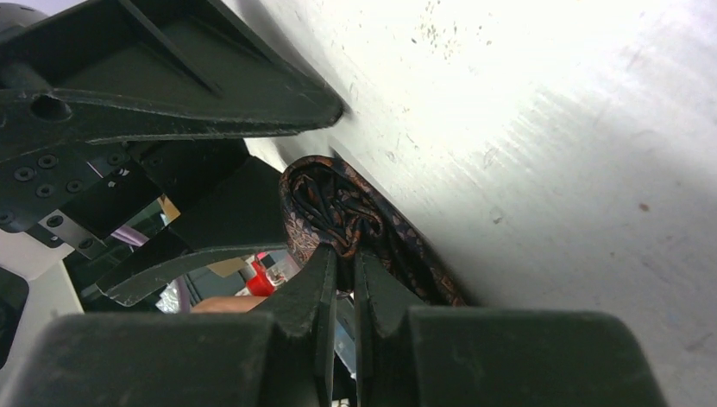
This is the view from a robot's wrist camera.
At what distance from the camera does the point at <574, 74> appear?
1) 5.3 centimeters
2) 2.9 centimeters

1

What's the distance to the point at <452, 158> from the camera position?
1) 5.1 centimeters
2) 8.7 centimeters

2

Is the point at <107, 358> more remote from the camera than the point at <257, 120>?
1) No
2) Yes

1

